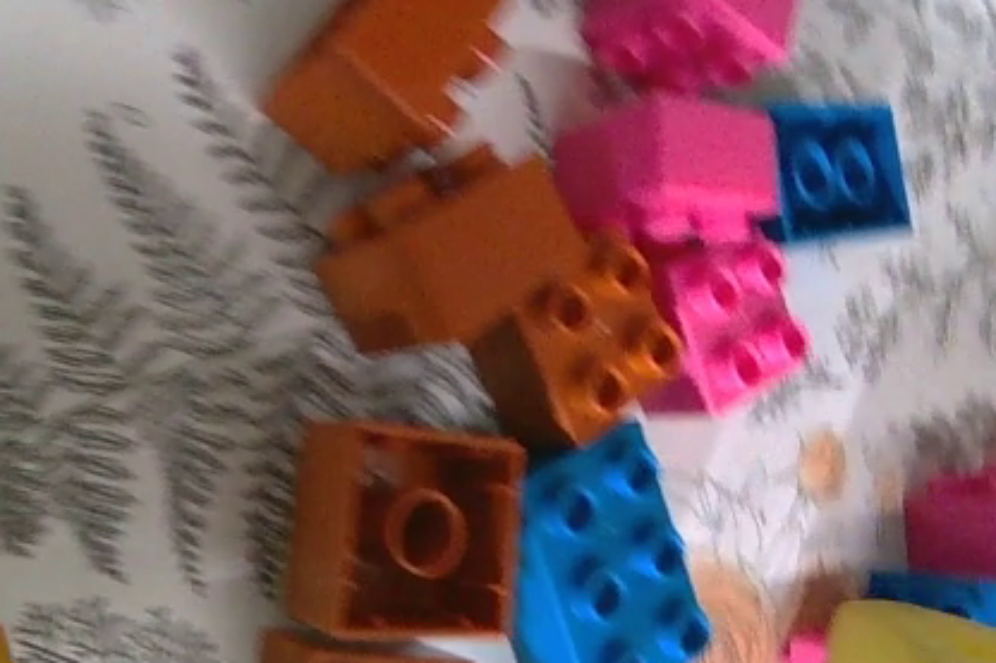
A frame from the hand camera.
If the goal is clearance from the blue lego near (609, 613), is the correct sideways move for the gripper right or left?

Left.

Should the gripper go down or up in the frame to narrow its gap to the orange lego near (362, 99)?

Up.

Does the gripper move away from the orange-brown brick near (587, 345) when it travels right?

Nope.

In the wrist camera image, does the orange lego near (362, 99) need to be moved right or left to be at the blue lego near (609, 613)?

Right.

Ignoring left and right, is the orange lego near (362, 99) up or down from the orange-brown brick near (587, 345) in the picture?

Up.

As the frame is displayed, does the orange lego near (362, 99) sit down or up from the blue lego near (609, 613)?

Up.

